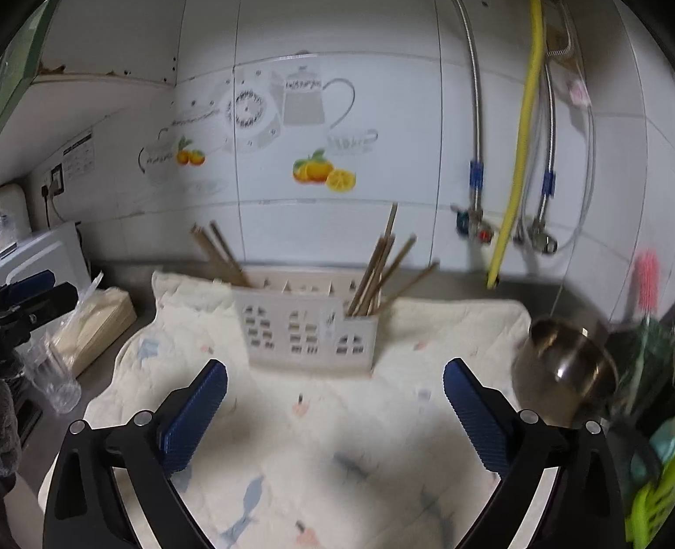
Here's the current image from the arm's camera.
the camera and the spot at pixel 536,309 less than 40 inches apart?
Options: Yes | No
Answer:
Yes
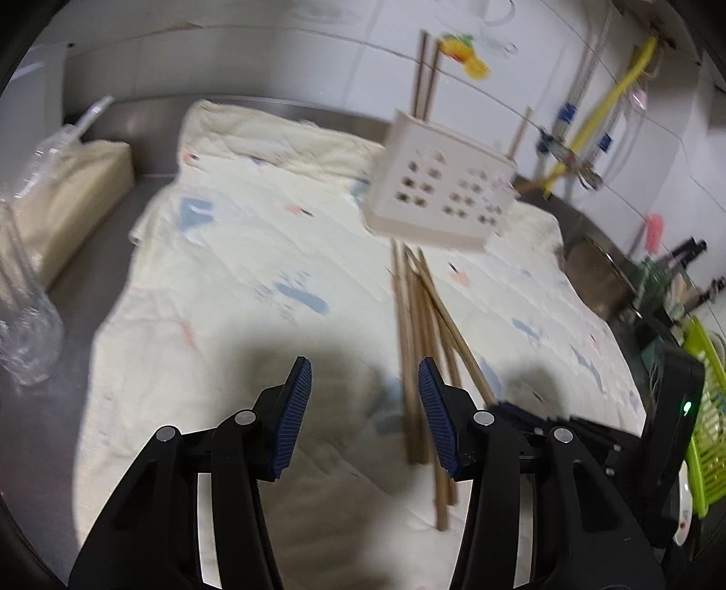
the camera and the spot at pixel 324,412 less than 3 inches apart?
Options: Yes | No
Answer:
No
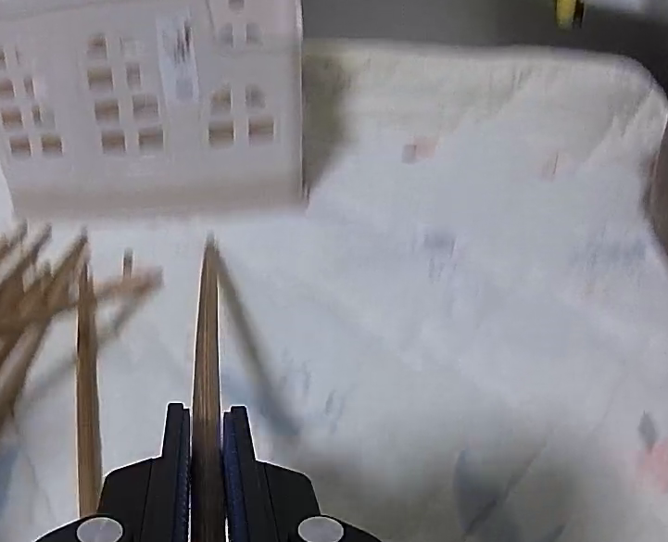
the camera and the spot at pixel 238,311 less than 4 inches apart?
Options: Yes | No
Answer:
No
